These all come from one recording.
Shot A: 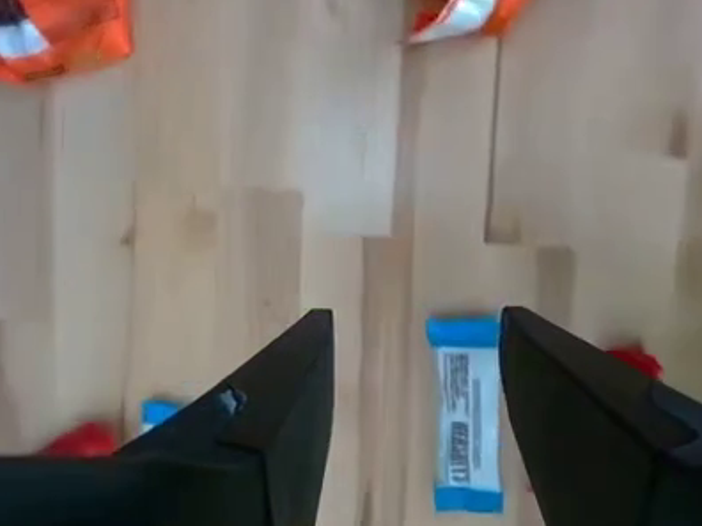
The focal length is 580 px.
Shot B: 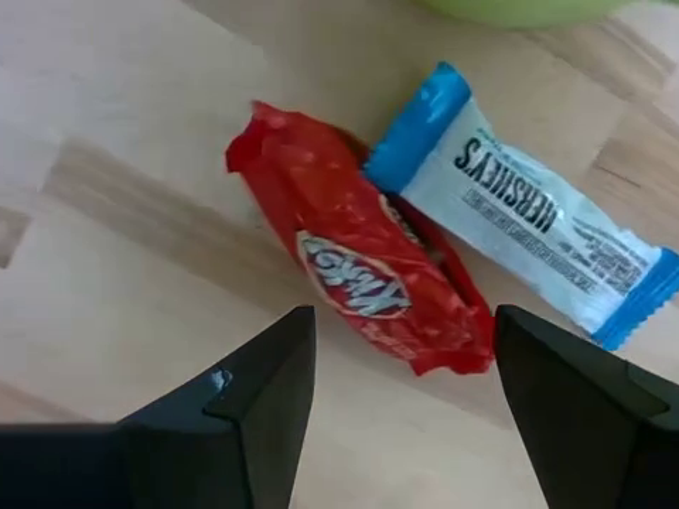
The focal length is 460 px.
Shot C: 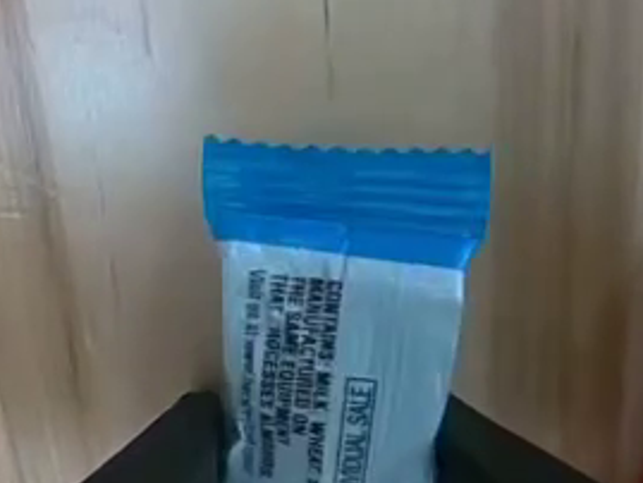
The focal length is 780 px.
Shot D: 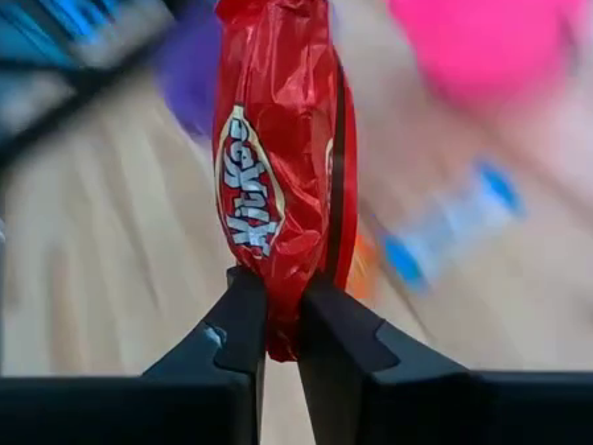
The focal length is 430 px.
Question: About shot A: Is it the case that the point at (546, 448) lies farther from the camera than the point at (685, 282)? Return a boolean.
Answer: False

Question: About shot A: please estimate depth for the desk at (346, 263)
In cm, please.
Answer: 28.2

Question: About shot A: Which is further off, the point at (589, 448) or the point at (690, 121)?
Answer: point at (690, 121)

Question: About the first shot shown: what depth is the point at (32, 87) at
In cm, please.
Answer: 29.8

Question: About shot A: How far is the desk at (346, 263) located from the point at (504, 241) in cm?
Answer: 7.6

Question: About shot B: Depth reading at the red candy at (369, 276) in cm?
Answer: 11.4

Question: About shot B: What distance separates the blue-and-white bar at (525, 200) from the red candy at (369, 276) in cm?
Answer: 4.5

